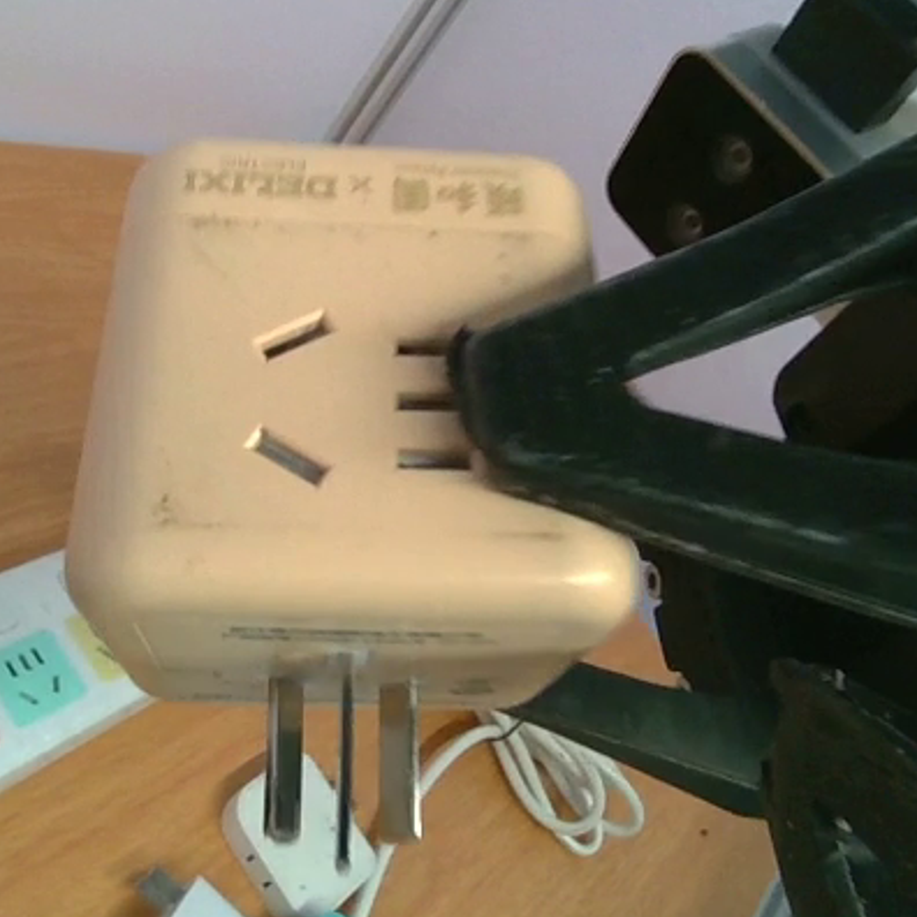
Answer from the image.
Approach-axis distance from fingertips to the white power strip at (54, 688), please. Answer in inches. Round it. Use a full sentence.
In the pointing direction, the distance still to close between the jaws and the white power strip at (54, 688) is 8 in.
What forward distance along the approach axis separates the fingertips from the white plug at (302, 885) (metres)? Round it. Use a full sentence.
For the fingertips to be even with the white plug at (302, 885), the arm must advance 0.18 m.
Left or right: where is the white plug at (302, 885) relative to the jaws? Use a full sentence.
In the photo, the white plug at (302, 885) is found to the left of the gripper.
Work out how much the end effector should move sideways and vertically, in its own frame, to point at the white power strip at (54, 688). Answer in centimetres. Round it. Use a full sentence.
In the gripper's frame, pointing the fingers straight at the white power strip at (54, 688) calls for a shift of 13 cm to the left and 20 cm down.
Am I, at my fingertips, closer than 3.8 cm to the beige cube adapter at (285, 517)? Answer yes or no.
Yes.
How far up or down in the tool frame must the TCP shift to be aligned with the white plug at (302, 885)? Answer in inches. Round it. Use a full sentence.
The TCP, moving up or down in the end effector's frame to center on the white plug at (302, 885), needs to go 11 in down.
